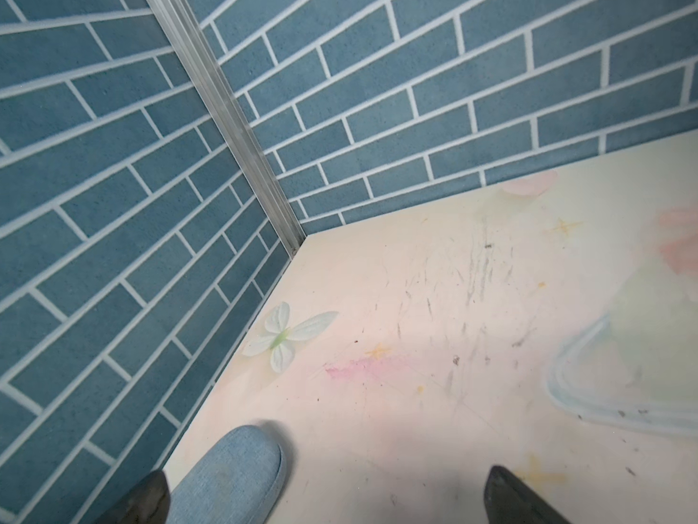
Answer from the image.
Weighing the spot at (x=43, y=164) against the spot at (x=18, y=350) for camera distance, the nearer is the spot at (x=18, y=350).
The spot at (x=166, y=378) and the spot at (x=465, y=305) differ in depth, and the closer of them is the spot at (x=465, y=305).
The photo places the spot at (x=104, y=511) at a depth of twenty-six centimetres.
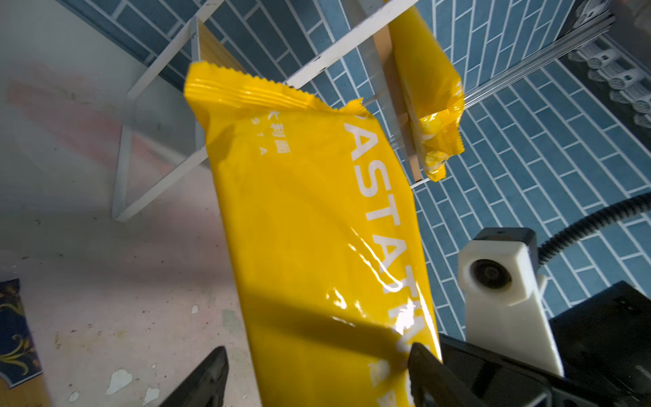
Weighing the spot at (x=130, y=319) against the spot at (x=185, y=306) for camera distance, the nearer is the spot at (x=130, y=319).
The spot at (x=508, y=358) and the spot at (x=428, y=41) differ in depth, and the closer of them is the spot at (x=508, y=358).
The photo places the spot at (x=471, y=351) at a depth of fifteen centimetres.
